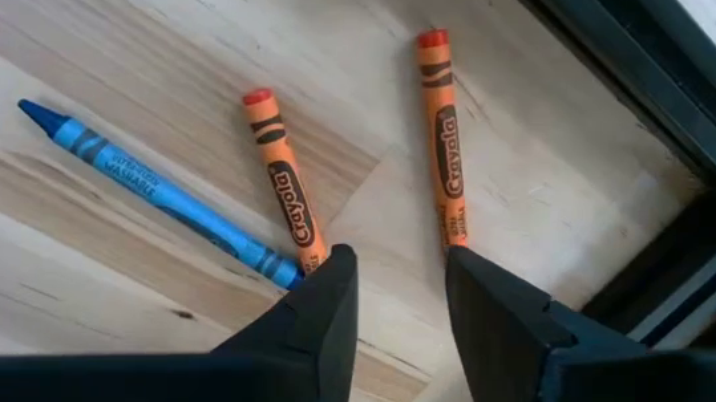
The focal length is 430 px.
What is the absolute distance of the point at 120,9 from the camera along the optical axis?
0.368 ft

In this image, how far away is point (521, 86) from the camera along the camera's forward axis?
129 mm

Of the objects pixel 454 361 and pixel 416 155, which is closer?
pixel 416 155

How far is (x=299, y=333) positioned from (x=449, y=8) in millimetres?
98

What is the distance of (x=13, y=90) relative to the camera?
0.387 ft

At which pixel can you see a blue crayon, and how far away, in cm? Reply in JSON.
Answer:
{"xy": [160, 193], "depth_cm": 12.6}

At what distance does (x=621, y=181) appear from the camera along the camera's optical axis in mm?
145

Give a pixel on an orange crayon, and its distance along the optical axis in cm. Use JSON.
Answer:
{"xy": [286, 183], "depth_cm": 12.7}

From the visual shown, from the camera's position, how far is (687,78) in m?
0.112

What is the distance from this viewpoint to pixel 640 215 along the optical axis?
15.1 cm

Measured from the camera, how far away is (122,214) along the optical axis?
0.135 meters

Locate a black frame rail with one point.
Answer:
(625, 97)

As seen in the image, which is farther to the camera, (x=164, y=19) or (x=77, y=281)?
(x=77, y=281)

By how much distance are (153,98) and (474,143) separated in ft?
0.317

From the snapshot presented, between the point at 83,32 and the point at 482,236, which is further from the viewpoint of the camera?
the point at 482,236

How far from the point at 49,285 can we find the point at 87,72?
7.3 centimetres

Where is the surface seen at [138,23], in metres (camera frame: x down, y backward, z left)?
(-0.047, -0.114, 0.058)

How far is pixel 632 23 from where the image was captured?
4.16 inches

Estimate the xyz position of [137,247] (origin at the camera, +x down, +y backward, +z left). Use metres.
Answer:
(0.015, -0.140, 0.071)
